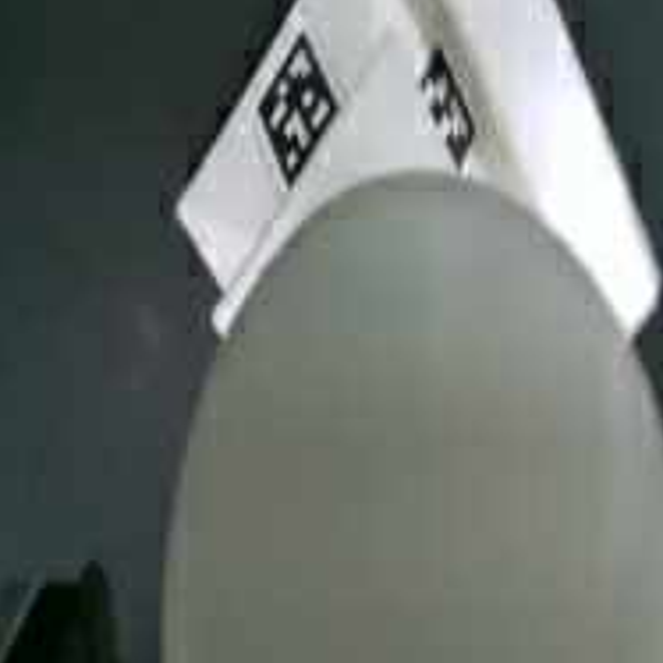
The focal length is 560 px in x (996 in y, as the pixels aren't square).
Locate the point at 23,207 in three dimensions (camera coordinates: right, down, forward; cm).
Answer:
(-10.4, -2.3, 18.9)

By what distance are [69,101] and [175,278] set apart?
4.6 cm

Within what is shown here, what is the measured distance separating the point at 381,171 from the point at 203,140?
0.271ft

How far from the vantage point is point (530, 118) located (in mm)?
157

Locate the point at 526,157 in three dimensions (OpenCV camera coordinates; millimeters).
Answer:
(56, -28, 159)

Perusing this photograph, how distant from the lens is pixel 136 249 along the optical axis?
0.634ft

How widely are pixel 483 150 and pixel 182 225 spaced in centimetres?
10.1

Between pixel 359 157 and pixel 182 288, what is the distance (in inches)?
3.69

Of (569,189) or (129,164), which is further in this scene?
(129,164)

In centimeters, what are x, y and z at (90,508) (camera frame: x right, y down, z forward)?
(-9.1, 3.8, 21.4)

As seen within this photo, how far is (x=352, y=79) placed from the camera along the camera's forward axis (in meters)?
0.16

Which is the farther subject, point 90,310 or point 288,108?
point 90,310

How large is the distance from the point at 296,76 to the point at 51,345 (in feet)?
0.34

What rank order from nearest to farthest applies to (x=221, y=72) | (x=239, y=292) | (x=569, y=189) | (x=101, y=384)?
(x=239, y=292) → (x=569, y=189) → (x=221, y=72) → (x=101, y=384)

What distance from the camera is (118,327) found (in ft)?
0.65

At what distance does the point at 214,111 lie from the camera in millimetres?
184

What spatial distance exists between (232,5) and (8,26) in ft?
0.23

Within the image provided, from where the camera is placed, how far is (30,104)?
18.3 cm

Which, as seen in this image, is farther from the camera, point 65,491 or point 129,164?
point 65,491

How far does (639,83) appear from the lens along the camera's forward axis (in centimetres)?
18.6

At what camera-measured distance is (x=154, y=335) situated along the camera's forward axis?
0.656 ft

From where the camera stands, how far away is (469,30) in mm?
152

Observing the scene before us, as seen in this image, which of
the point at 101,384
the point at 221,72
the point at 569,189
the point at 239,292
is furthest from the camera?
the point at 101,384
